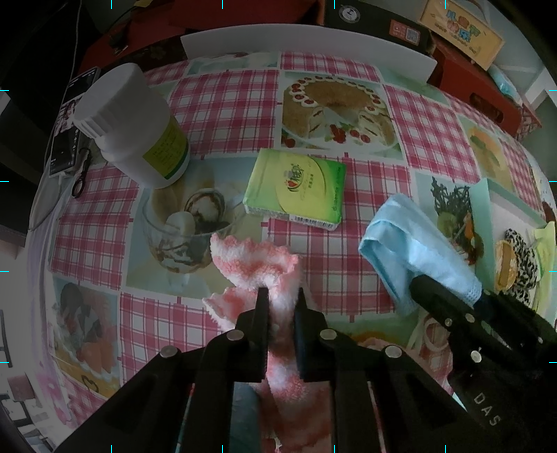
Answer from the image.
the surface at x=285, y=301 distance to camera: 0.101 meters
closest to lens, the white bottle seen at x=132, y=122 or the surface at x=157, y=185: the white bottle seen at x=132, y=122
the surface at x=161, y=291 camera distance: 0.143 meters
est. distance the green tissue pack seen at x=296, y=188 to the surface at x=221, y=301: 0.086 meters
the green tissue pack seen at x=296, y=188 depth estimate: 0.134 meters
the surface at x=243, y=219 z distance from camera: 0.155 meters
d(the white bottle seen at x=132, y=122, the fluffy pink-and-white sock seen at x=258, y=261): 0.113 meters
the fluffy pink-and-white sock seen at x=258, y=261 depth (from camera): 0.120 meters
